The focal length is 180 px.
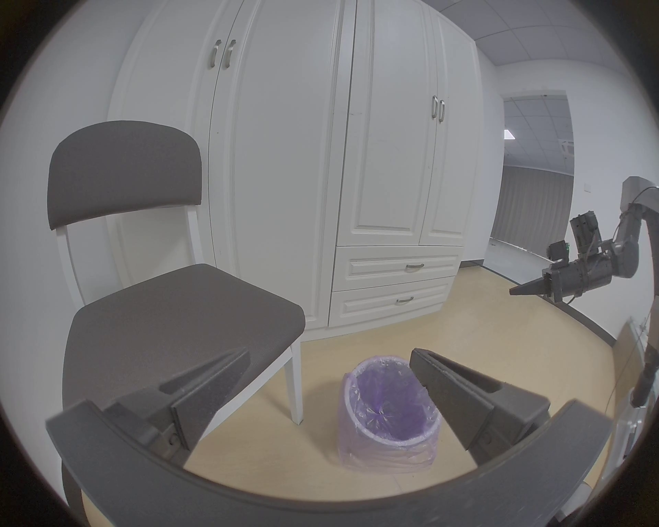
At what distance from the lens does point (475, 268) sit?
1.94 m

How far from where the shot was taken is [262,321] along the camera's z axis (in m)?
0.25

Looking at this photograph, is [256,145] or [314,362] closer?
[256,145]

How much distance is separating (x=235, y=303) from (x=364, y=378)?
351 mm

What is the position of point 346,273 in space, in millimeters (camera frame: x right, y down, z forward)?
(65, 33, 673)

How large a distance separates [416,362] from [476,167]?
43.37 inches

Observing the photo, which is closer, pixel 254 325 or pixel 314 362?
pixel 254 325

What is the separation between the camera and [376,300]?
783mm

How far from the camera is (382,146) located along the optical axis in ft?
1.72

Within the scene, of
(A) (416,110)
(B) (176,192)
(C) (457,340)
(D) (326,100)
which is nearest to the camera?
(B) (176,192)

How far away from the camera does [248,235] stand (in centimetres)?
50.7

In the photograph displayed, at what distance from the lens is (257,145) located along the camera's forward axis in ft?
1.37

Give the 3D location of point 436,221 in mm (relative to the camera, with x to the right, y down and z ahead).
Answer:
(491, -198, 728)

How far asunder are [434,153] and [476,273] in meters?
1.87

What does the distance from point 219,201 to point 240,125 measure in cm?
22.3

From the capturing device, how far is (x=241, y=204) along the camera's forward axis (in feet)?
1.53

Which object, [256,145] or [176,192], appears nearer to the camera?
[176,192]

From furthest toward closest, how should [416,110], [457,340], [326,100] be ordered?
[457,340], [416,110], [326,100]

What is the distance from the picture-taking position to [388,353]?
72.7 cm

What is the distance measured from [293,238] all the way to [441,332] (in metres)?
0.91

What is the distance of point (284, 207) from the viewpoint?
510 millimetres

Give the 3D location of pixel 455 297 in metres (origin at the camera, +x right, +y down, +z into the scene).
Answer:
(0.994, 0.265, 1.211)

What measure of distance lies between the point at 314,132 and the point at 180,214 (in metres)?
0.46
